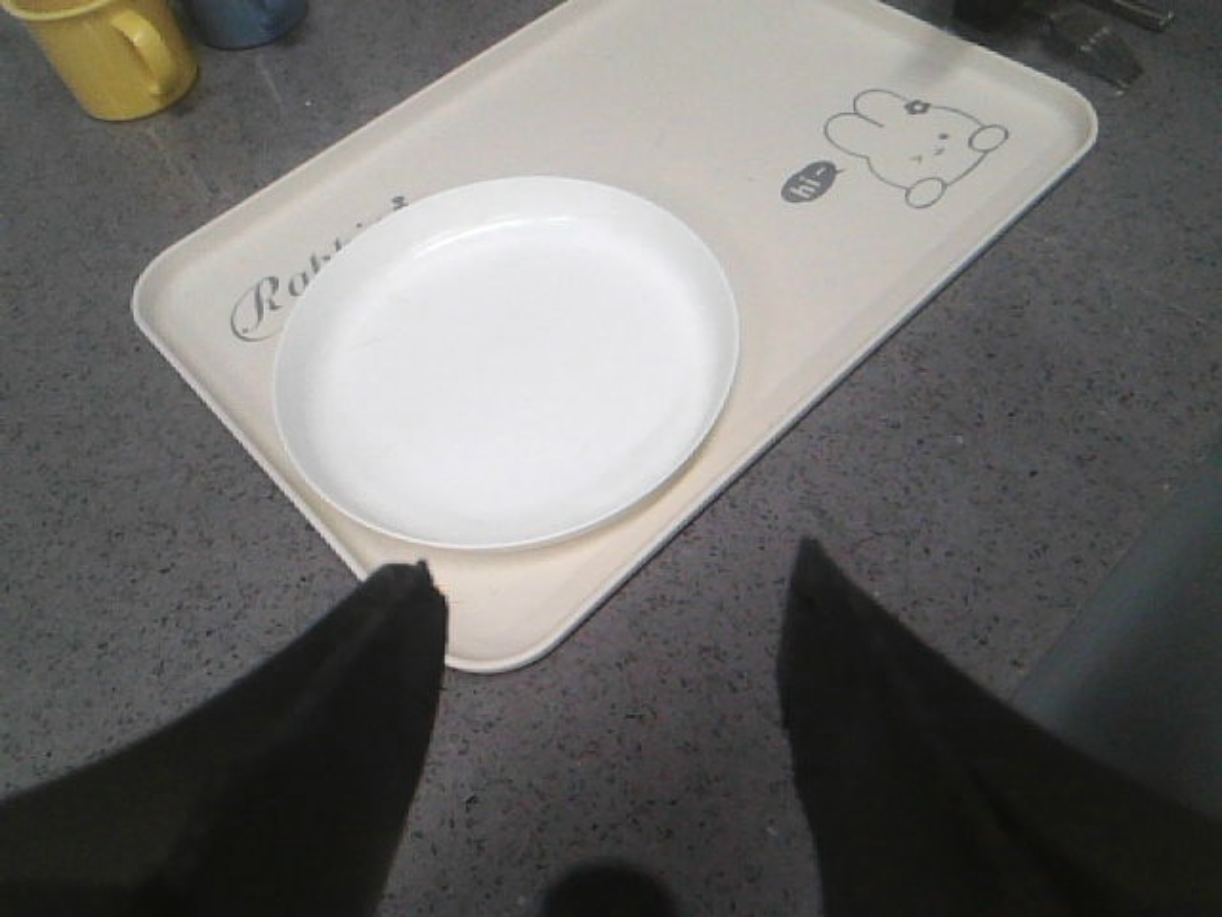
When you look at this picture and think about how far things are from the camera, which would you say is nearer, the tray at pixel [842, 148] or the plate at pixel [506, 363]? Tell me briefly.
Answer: The plate is nearer.
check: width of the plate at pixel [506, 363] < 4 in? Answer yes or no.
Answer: No
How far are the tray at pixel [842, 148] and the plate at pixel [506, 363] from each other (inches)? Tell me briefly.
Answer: Estimated: 7.6 in.
